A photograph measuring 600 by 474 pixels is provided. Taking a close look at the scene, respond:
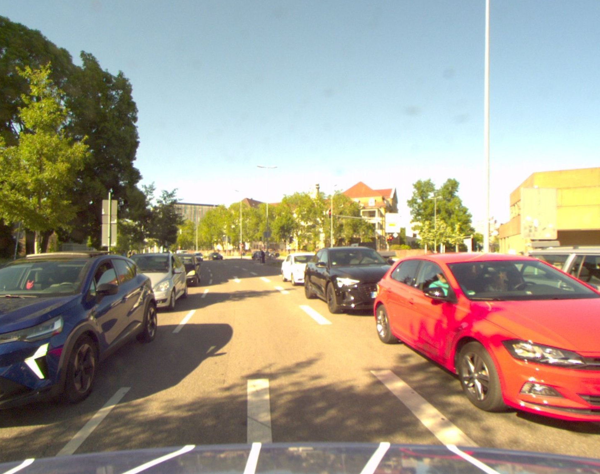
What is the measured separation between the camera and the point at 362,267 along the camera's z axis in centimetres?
1028

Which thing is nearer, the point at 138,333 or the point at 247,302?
the point at 138,333

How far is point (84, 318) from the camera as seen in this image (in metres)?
4.19

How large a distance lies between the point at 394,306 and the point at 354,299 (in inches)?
111

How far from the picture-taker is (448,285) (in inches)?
179

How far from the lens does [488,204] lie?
15.0 meters

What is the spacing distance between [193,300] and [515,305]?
10257mm

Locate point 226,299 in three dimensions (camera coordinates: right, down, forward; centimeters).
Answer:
(-270, 223, 1309)

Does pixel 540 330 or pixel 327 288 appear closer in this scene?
pixel 540 330

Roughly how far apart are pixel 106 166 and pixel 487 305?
3513 cm

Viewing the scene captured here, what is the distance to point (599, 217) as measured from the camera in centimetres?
3155

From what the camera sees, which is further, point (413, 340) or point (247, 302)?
point (247, 302)

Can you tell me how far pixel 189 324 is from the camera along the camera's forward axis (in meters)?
8.50

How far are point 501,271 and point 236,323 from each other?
5.75 meters

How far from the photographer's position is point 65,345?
11.2 feet

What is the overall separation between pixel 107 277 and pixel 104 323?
0.88 m

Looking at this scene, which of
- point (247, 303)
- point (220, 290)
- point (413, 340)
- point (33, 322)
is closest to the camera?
point (33, 322)

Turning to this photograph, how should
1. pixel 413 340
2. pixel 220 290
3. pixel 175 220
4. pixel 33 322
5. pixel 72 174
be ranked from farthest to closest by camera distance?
pixel 175 220
pixel 220 290
pixel 72 174
pixel 413 340
pixel 33 322

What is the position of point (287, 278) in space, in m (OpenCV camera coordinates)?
(-0.74, 2.00, 17.83)

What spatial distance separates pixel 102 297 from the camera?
4309 mm

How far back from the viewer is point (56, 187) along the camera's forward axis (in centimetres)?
897

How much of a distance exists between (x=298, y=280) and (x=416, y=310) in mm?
11328

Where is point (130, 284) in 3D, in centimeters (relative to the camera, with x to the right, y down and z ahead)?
(-282, 78, 590)
